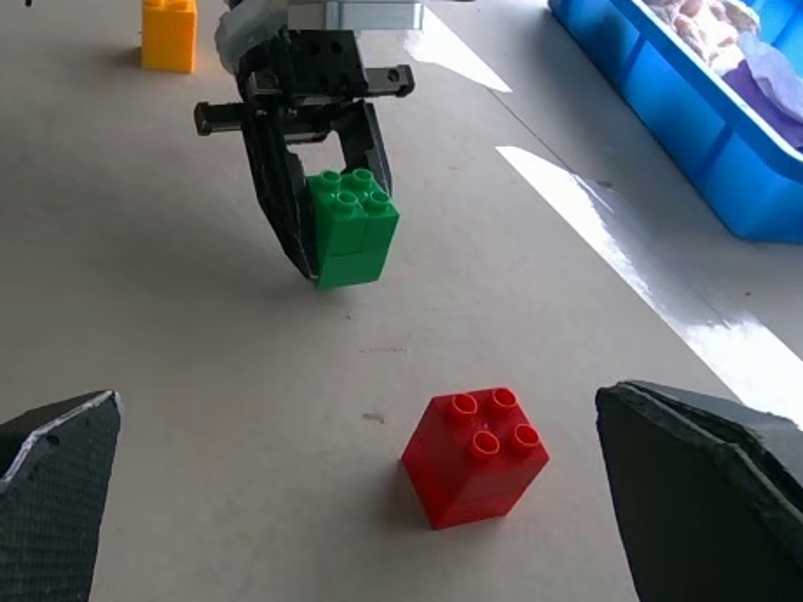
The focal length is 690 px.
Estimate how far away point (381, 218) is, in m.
0.266
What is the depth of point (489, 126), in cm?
42.8
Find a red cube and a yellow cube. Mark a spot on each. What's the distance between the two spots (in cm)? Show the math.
Red cube: at (473, 456), depth ≈ 20.8 cm
Yellow cube: at (166, 6), depth ≈ 37.1 cm
Offset across the image ≈ 25.2 cm
Depth offset = 37.1 − 20.8 = 16.3 cm
Straight-line distance = √(offset across the image² + depth offset²) = √(25.2² + 16.3²) = 30.0 cm
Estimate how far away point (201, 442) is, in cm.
23.7
